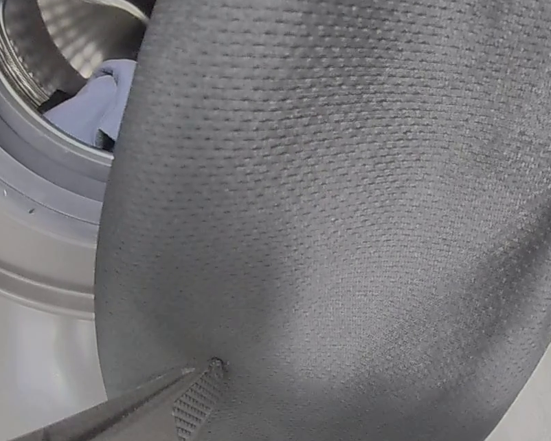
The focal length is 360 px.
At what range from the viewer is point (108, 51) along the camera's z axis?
43.0cm

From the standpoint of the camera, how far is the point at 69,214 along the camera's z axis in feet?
0.702

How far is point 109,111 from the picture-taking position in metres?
0.288

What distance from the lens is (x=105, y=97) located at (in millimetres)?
299

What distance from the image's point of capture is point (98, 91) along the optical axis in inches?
11.99

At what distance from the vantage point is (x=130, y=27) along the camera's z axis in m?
0.409

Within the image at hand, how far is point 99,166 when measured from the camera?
26.4 centimetres

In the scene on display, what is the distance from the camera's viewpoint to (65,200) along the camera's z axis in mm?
212

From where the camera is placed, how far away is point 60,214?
21.2 cm
